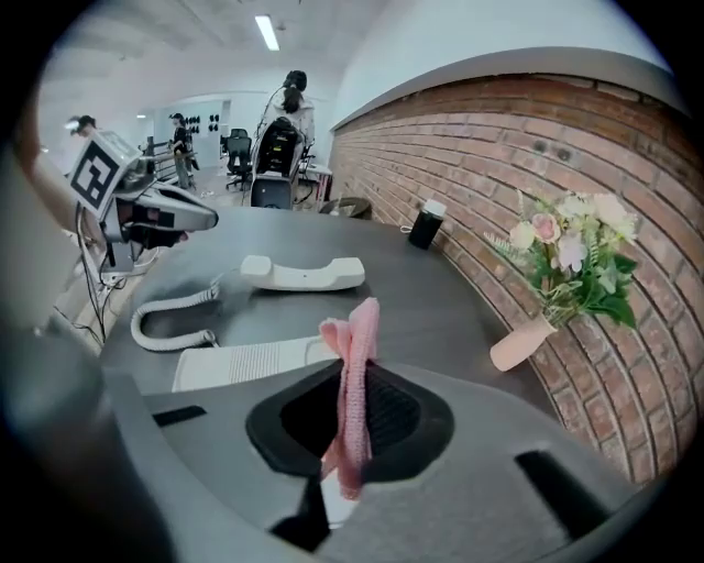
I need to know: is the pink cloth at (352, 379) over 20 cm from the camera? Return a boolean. false
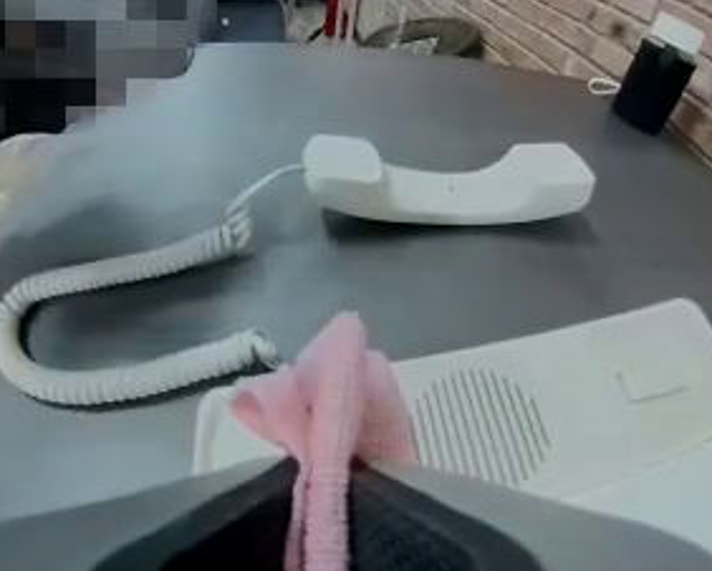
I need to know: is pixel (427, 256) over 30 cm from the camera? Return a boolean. false
